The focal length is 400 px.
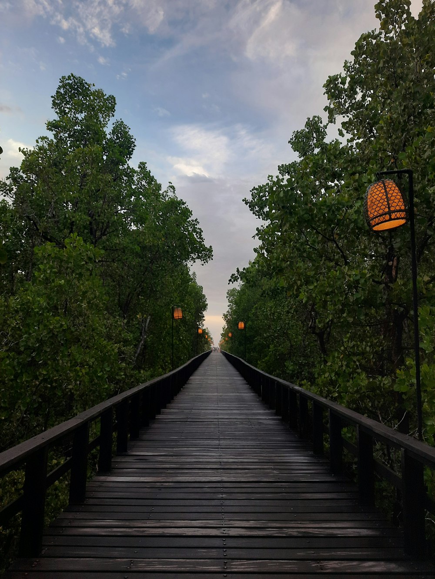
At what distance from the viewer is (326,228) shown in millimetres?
9109

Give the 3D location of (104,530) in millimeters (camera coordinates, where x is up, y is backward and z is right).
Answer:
(-2080, -3494, -978)

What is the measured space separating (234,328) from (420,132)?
51155 millimetres

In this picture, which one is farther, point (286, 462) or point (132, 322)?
point (132, 322)

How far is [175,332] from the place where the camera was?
102ft

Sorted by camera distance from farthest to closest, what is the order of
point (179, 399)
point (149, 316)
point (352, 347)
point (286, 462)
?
point (149, 316), point (179, 399), point (352, 347), point (286, 462)

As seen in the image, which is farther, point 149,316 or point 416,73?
point 149,316

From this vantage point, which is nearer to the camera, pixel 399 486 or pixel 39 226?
pixel 399 486

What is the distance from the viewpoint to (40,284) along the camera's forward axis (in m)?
13.7

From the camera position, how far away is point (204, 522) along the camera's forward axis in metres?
3.69

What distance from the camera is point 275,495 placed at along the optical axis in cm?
441

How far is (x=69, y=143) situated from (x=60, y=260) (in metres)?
10.7

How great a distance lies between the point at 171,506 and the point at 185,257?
59.2 feet

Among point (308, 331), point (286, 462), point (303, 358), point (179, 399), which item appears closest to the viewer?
point (286, 462)

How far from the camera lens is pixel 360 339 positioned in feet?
31.5

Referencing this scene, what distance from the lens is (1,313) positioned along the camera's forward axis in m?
11.9

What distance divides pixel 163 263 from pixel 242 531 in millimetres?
17755

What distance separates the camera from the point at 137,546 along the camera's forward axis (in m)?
3.22

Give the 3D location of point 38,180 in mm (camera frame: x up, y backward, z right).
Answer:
(4866, -18109, -8029)

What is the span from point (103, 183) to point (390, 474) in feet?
56.9

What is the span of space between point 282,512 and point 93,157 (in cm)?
1752

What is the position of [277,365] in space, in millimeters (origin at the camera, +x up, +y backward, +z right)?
(-5137, -27469, 4089)

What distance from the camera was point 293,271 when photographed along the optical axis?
367 inches
